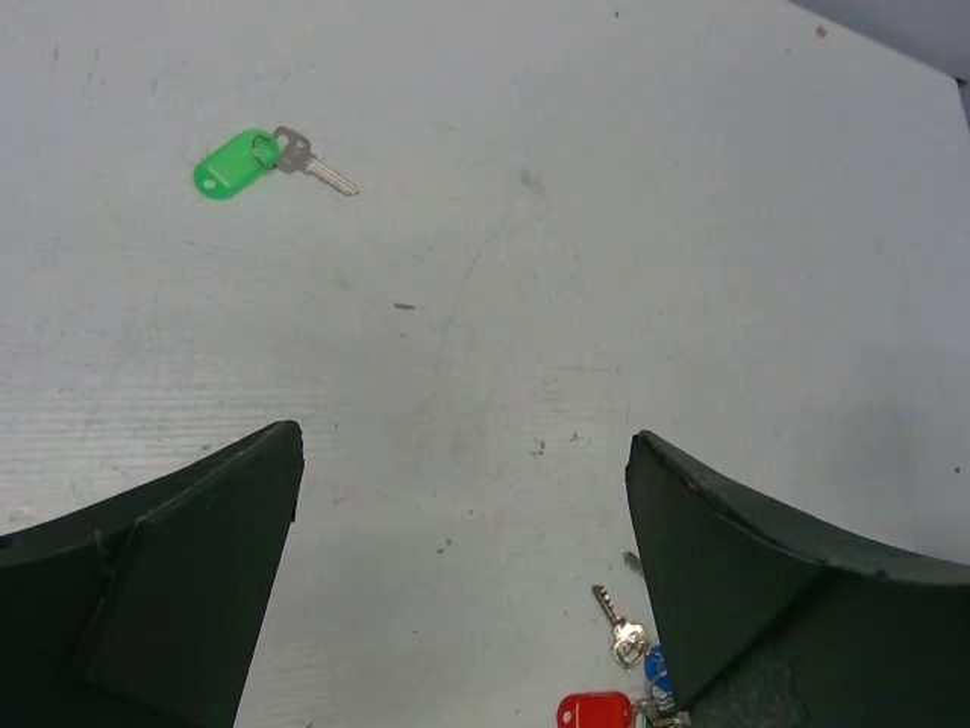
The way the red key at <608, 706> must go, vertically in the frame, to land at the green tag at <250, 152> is up.
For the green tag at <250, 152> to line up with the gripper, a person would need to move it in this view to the right.
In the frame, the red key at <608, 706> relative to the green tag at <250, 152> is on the right.
